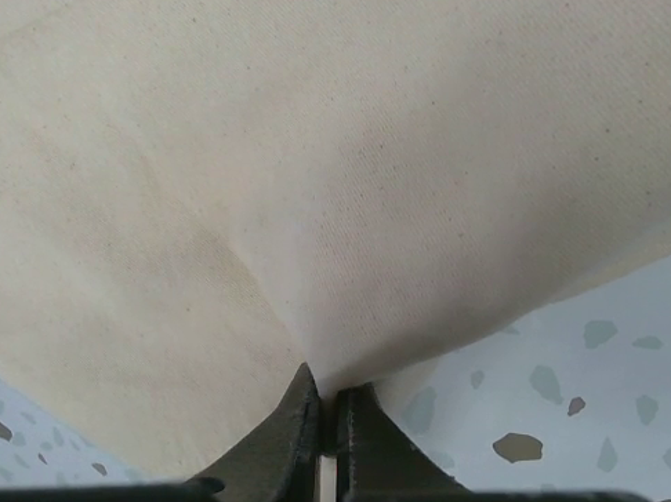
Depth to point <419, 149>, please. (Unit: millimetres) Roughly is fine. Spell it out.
One hundred twenty millimetres.

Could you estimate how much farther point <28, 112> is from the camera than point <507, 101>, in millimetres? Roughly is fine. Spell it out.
Sixty-seven millimetres.

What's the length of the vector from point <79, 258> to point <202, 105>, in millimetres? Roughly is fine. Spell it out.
Sixty-nine millimetres.

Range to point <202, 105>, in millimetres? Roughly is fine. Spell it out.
One hundred fifty-five millimetres.

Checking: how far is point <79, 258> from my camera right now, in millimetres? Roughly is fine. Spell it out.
One hundred eighty-one millimetres.

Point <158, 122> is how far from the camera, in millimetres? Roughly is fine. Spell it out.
One hundred sixty-three millimetres.

